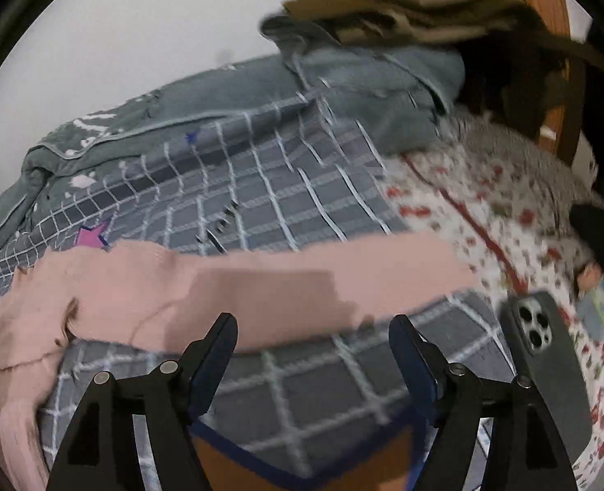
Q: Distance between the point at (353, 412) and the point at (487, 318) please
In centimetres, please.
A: 10.4
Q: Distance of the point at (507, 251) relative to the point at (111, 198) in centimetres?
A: 53.8
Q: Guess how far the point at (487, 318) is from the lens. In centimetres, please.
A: 12.6
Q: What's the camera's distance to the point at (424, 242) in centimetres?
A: 19.8
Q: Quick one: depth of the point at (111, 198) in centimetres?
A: 32.9
